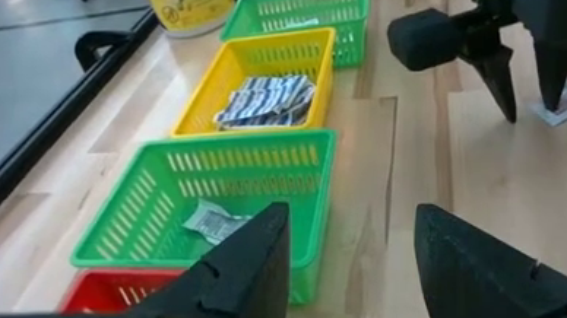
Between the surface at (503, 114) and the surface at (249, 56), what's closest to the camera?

the surface at (503, 114)

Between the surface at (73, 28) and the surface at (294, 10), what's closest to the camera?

the surface at (294, 10)

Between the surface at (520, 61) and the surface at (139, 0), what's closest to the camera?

the surface at (520, 61)

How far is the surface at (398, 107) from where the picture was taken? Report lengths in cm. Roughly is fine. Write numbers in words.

forty-two centimetres

